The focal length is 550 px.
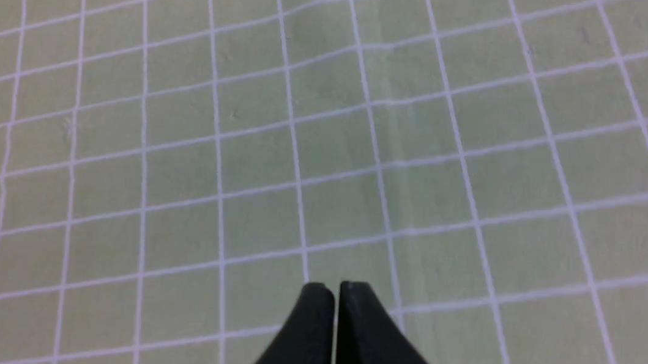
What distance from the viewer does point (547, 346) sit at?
271 mm

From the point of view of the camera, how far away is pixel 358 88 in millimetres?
340

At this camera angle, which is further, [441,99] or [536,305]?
[441,99]

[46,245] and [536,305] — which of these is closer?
[536,305]

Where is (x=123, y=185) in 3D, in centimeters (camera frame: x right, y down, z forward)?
(-12.6, 0.3, 34.8)

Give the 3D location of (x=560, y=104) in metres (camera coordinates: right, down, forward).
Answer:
(0.134, -0.044, 0.315)

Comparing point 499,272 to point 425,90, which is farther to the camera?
point 425,90

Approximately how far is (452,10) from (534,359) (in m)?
0.21

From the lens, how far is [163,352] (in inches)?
11.91

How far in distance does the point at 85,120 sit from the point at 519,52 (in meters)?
0.28

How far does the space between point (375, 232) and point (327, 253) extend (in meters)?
0.03

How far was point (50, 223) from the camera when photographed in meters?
0.35

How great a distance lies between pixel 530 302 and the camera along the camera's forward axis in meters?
0.28

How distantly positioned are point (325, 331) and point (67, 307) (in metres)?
0.28

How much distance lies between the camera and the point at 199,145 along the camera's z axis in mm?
349

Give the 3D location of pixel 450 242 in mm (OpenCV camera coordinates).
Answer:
(68, 33, 298)

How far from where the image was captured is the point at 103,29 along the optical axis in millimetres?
399

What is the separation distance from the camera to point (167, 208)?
13.23 inches

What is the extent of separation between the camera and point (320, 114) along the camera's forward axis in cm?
34.0

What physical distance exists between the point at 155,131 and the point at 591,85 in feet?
0.87

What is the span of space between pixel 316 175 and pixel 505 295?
12.3cm
